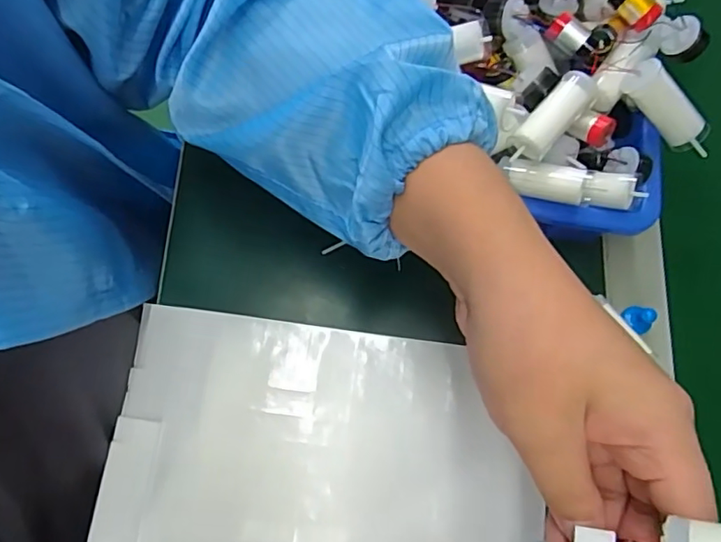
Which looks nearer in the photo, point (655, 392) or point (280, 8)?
point (655, 392)

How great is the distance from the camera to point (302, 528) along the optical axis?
322 millimetres

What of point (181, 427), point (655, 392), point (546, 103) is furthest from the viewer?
point (181, 427)

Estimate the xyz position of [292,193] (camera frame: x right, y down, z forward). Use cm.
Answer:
(-3.6, -4.1, 29.8)

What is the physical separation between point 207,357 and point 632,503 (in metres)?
0.243

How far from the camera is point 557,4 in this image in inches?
12.56

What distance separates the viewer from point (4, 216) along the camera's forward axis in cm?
20.7

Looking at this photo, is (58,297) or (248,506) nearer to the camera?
(58,297)

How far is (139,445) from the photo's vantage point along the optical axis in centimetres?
33.5

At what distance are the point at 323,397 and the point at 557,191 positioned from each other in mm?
183

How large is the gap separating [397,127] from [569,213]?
13.9cm

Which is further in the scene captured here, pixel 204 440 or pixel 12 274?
pixel 204 440

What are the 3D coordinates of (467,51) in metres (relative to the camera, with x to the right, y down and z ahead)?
(0.057, -0.117, 0.301)

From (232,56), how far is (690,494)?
268 millimetres

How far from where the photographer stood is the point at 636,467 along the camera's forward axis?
0.216m

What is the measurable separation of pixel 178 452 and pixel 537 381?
22.2 centimetres

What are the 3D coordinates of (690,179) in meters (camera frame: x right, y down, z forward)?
(0.678, -0.189, 1.170)

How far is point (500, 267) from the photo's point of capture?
0.221 m

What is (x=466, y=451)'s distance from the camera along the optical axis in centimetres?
32.8

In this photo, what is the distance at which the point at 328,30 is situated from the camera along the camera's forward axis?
0.866 feet

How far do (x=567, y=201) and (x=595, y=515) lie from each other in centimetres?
16.4

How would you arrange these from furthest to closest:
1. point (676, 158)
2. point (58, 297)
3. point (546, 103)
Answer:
point (676, 158) > point (546, 103) > point (58, 297)

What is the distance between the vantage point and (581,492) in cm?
22.1
